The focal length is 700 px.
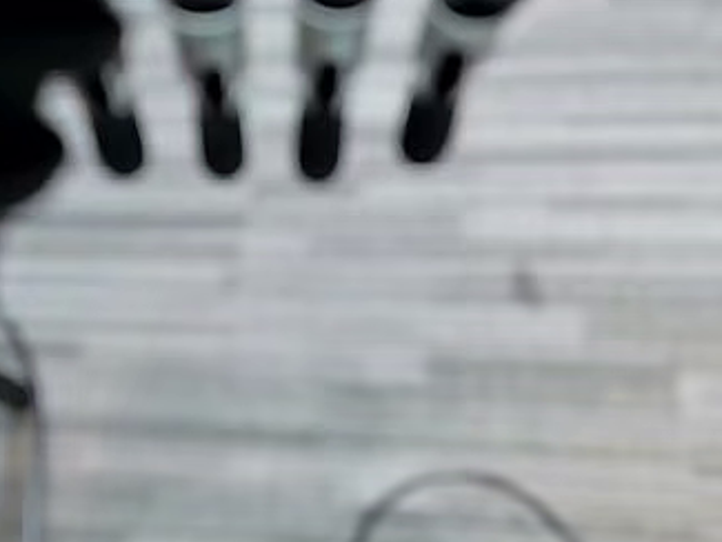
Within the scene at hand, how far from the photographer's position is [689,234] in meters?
0.73

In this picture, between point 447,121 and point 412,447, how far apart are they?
54.3 centimetres

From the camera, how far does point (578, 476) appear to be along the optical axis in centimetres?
63.3

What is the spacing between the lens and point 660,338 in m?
0.69

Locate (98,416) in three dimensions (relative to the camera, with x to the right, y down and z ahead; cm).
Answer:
(-26.2, 14.6, 67.8)

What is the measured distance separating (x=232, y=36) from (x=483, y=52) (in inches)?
1.78

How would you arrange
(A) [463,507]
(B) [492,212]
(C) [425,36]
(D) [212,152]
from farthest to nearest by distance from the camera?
(B) [492,212] > (A) [463,507] > (D) [212,152] > (C) [425,36]

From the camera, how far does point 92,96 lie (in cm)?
12.5

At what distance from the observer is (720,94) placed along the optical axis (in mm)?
808

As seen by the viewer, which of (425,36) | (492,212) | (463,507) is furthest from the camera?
(492,212)

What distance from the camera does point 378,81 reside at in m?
0.85

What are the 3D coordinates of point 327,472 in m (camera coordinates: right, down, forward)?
(-0.030, 0.186, 0.642)

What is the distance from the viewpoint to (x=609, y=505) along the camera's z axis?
2.037 ft

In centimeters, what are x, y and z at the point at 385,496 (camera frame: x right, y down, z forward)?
(2.2, 20.3, 62.9)

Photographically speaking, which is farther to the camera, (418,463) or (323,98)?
(418,463)

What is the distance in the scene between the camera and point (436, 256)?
0.74 meters

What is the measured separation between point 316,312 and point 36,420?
11.97 inches

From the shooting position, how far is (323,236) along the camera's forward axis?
2.481 feet

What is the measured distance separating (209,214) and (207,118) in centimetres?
65.0

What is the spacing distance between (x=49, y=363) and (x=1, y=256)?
0.517 ft

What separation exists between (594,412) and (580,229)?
190 millimetres

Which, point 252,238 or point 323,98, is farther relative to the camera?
point 252,238
